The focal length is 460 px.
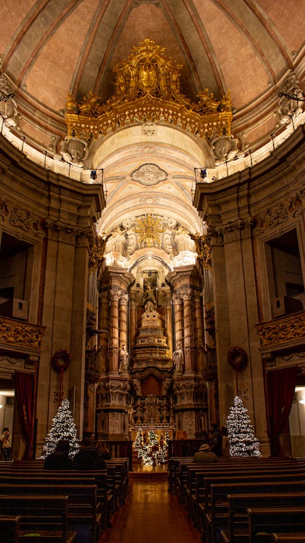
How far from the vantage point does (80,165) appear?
52.4 feet

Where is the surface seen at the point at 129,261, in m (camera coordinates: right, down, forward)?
(-1.32, -0.60, 26.38)

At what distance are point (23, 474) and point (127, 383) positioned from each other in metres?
18.5

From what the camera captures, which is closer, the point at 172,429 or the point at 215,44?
the point at 215,44

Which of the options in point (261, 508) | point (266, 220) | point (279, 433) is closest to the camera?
point (261, 508)

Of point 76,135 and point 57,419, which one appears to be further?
point 76,135

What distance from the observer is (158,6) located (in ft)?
52.5

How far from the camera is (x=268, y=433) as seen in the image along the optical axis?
1194 cm

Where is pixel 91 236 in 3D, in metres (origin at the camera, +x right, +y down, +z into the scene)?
(-2.02, -1.17, 15.04)

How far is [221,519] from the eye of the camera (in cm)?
428

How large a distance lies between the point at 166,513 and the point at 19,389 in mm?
6109

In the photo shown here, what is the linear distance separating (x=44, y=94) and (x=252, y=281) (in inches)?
371

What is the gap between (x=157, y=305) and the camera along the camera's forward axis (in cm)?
2702

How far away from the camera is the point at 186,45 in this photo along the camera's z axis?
1638 centimetres

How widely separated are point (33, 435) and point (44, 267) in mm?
4813

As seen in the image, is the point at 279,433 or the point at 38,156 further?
the point at 38,156

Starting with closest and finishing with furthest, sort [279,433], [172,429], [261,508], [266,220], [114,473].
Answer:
[261,508] → [114,473] → [279,433] → [266,220] → [172,429]

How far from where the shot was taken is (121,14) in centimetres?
1597

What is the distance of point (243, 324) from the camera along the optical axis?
13.4 metres

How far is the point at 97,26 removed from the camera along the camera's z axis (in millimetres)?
15859

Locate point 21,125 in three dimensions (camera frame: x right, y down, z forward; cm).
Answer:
(-424, -473, 1481)

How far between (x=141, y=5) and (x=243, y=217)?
8.41 m

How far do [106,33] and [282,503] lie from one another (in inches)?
648
